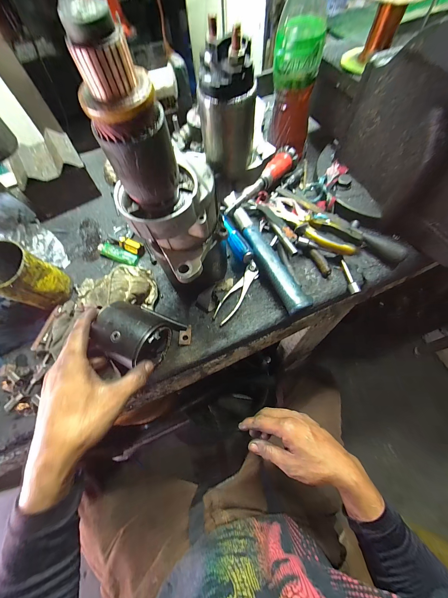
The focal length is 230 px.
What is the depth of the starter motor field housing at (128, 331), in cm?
33.6
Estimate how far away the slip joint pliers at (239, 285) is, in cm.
39.8
